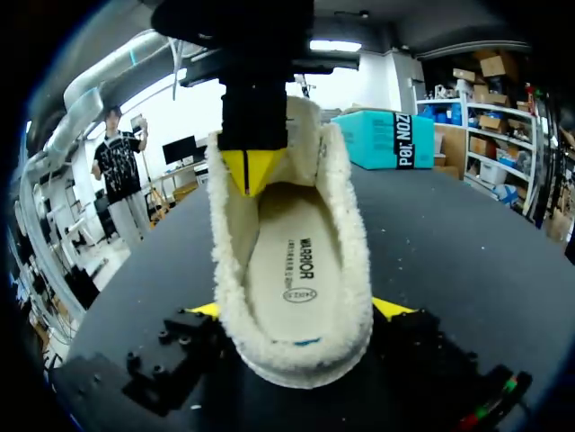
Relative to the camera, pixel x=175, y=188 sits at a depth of 2848 millimetres.
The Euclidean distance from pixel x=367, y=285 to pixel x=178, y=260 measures 198 millimetres.
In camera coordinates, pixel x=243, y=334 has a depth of 62 millimetres.
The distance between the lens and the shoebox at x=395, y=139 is 380 millimetres.
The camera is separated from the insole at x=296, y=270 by 98 millimetres.
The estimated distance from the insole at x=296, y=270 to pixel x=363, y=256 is 36 millimetres.
